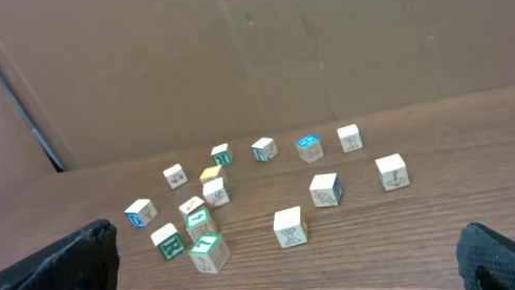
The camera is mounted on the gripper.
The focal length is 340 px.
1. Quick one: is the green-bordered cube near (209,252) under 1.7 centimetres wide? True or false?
False.
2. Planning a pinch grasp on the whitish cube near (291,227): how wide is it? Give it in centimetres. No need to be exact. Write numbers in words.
Three centimetres.
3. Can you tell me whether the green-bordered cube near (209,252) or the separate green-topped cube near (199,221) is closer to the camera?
The green-bordered cube.
